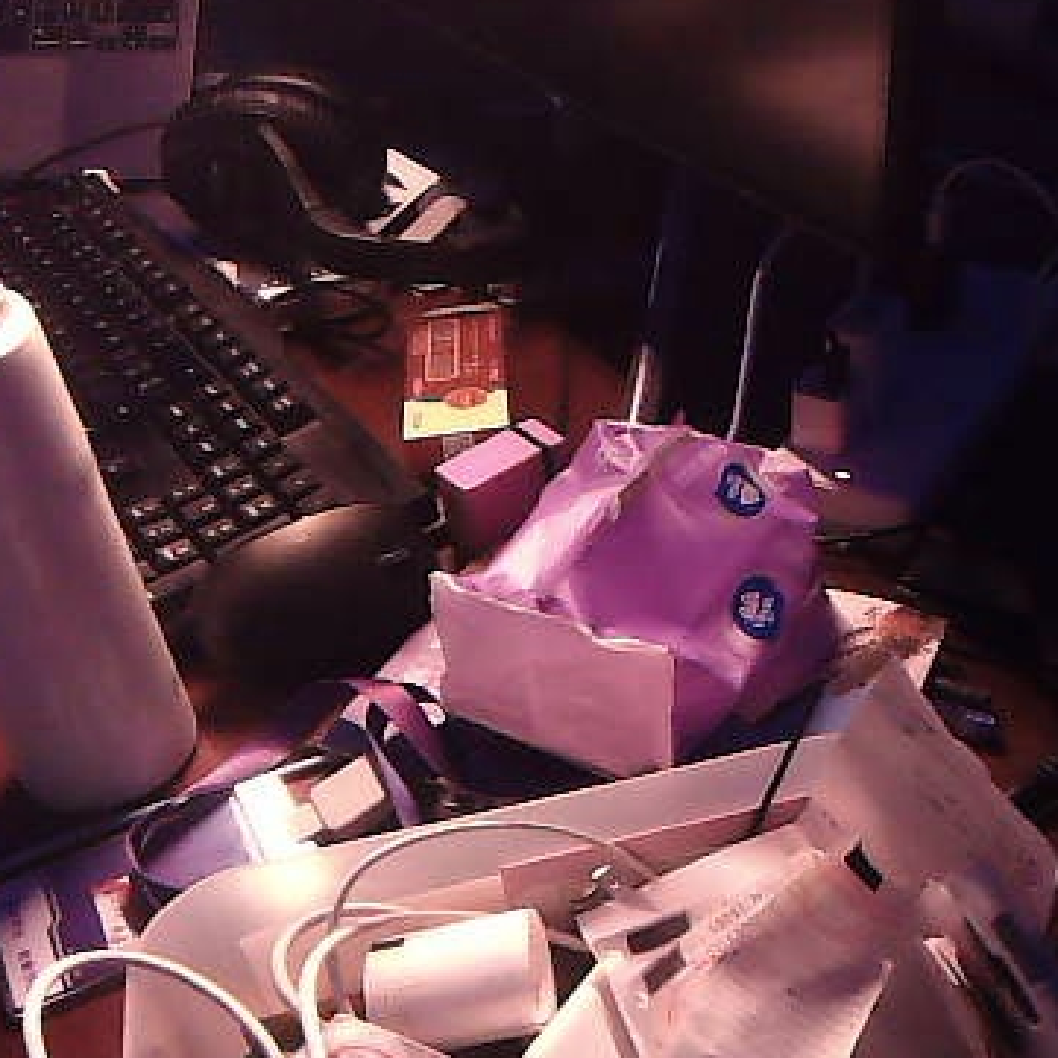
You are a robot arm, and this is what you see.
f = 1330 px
Q1. If an object sitting exactly at the photo's centre swapped places with the mouse, which way would the mouse move, right or left?
A1. right

Q2. Measuring sideways from the mouse, which edge of the frame, right or left, could a ruler reach in the shortest distance?
A2. left

